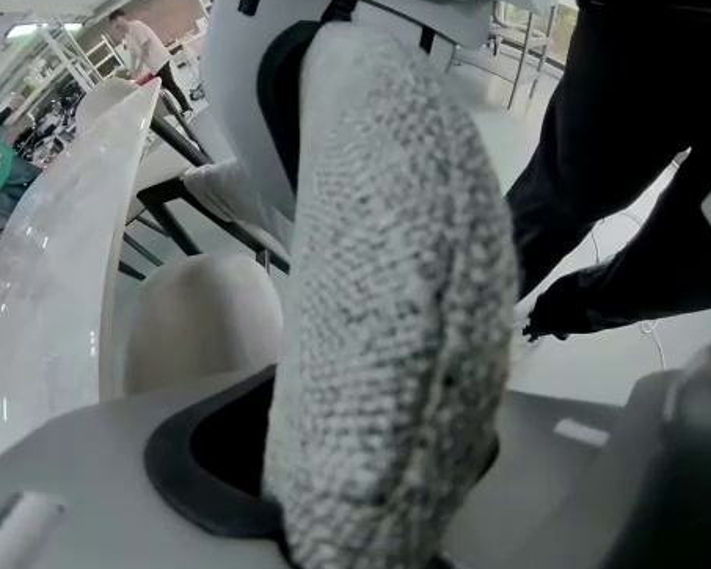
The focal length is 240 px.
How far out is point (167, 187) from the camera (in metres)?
0.296

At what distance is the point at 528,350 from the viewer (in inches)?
28.96

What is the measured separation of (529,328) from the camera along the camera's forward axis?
718 mm

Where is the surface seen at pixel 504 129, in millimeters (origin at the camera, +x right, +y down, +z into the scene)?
(900, -856, 1109)

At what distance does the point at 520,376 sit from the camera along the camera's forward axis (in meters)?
0.735

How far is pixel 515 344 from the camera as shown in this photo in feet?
2.403

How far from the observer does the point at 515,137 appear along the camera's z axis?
1.086 meters

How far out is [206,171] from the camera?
282 millimetres

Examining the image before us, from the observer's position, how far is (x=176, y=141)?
46.1 centimetres

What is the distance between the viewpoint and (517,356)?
2.421 ft

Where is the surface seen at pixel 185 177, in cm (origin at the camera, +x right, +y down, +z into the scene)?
(-26.3, -16.4, 28.7)
